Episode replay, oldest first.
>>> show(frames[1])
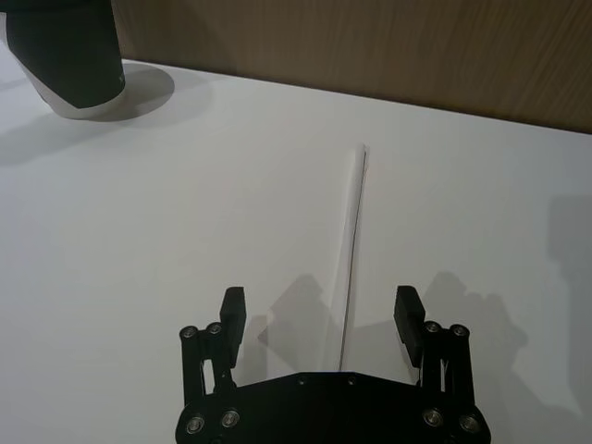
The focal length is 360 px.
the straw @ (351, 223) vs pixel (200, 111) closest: straw @ (351, 223)
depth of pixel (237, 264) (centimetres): 22.4
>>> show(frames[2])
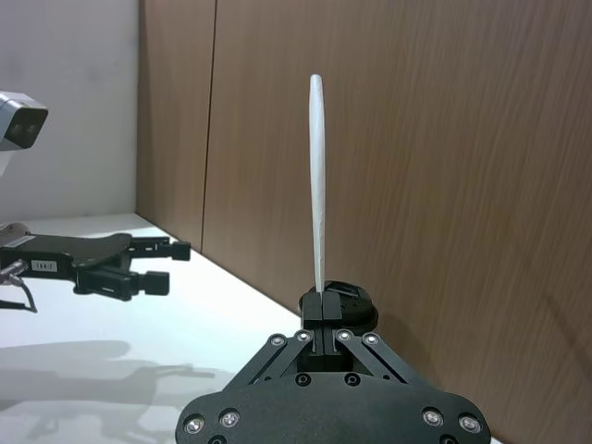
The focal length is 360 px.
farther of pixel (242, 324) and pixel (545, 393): pixel (242, 324)
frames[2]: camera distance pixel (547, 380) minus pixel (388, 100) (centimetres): -8.6
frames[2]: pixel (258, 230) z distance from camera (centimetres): 62.4
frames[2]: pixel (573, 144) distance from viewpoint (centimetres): 30.4
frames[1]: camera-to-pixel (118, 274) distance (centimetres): 21.2
